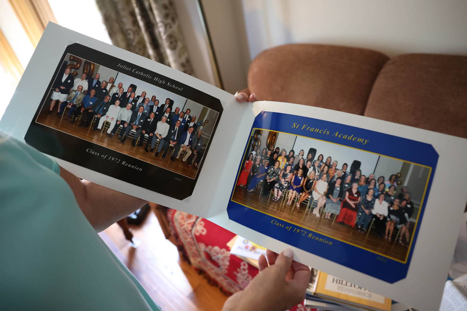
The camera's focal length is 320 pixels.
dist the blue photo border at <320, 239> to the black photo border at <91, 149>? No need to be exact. Around 30 centimeters.
